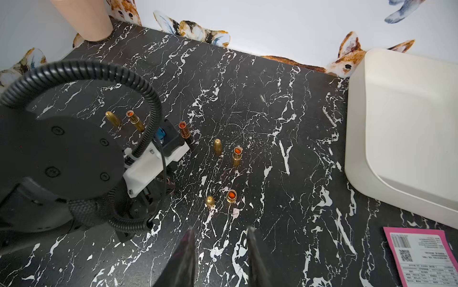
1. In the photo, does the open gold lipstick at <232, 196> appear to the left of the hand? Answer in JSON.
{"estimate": false}
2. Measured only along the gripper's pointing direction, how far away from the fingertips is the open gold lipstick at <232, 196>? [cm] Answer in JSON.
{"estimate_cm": 15.5}
